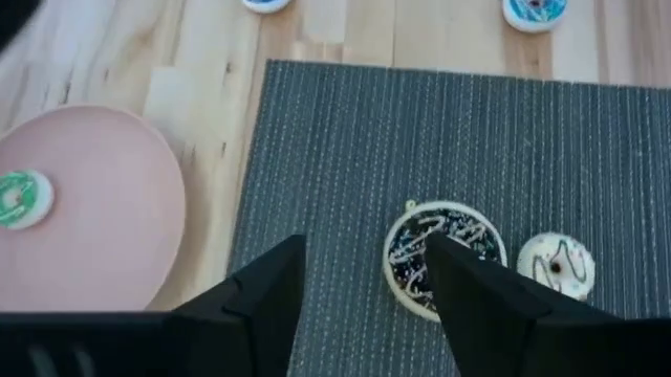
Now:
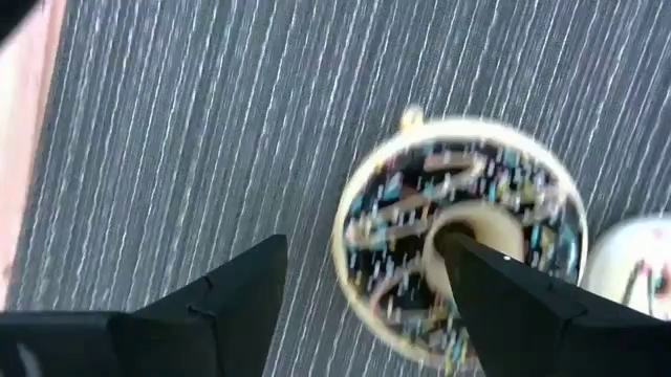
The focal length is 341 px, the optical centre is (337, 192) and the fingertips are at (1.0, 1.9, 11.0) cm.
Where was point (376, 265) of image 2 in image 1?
[406, 270]
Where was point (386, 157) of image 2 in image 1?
[401, 223]
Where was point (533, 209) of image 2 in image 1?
[471, 236]
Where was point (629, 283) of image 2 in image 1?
[534, 267]
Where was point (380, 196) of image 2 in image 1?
[401, 239]
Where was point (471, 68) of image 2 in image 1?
[434, 177]
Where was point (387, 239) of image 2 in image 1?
[408, 257]
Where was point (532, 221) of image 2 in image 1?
[471, 240]
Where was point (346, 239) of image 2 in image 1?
[390, 263]
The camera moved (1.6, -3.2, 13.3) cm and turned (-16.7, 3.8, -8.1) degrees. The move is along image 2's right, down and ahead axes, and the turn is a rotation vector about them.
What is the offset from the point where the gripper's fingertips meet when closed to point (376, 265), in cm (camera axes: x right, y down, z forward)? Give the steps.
Match in image 1: (406, 270)
Lens distortion: small
Corrected for the turn = (406, 270) rotated by (16.7, -3.8, 8.1) degrees = (377, 176)
Shift in y = 176 - 265 = -89 px
Pixels from centre = 176 - 192 = -16 px
Depth = (focal length × move down - pixels from centre × move ahead) / shift = (341 × (-3.2) - (-16) × 13.3) / (-89) = (-1091.2 - (-212.8)) / (-89) = -878.4 / (-89) = 9.9 cm
Right of the camera = (x - centre x) × depth / focal length = (376 - 337) × 9.9 / 341 = 1.1 cm
Down from the camera = (y - centre y) × depth / focal length = (265 - 192) × 9.9 / 341 = 2.1 cm
Offset = (right, down, depth) - fingertips = (1.1, 2.1, 9.9) - (1.0, 1.9, 11.0) = (0.1, 0.2, -1.1) cm
Would closing now pinch that exact spot? yes
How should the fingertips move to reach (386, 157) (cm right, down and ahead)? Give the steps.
Match in image 1: (401, 223)
Lens distortion: small, but the parallax is too slight for a reliable depth
Estimated depth ≈ 10.3 cm
Right of the camera = (x - centre x) × depth / focal length = (386 - 337) × 10.3 / 341 = 1.5 cm
Down from the camera = (y - centre y) × depth / focal length = (157 - 192) × 10.3 / 341 = -1.1 cm
Offset = (right, down, depth) - fingertips = (1.5, -1.1, 10.3) - (1.0, 1.9, 11.0) = (0.5, -3.0, -0.7) cm
Would closing now pinch that exact spot? no
